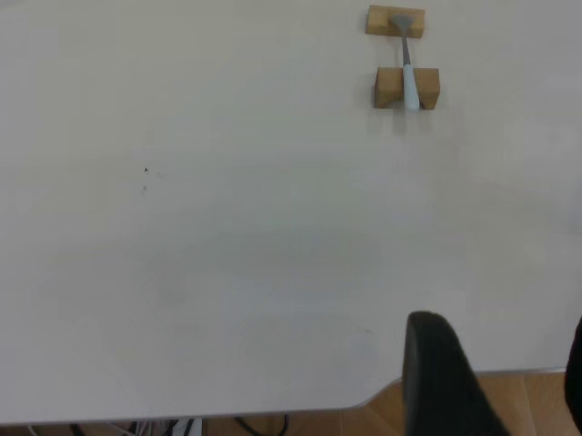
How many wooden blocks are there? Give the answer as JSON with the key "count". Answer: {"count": 2}
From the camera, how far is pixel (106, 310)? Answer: Approx. 49.0 centimeters
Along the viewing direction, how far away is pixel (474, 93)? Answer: Approx. 58.2 centimeters
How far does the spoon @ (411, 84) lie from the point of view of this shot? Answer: Approx. 54.4 centimeters
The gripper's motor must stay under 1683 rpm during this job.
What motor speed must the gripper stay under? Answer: The gripper's motor must stay under 1683 rpm.
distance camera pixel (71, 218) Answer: Approx. 52.9 centimeters
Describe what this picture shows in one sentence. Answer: A mostly empty white tabletop is seen from above, with a small pale blue and grey utensil resting across two wooden blocks near the top right and dark gripper parts at the lower right.
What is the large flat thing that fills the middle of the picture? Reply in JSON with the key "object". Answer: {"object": "white tabletop"}
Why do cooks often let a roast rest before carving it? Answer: Resting helps the meat keep more of its juices when it is cut.
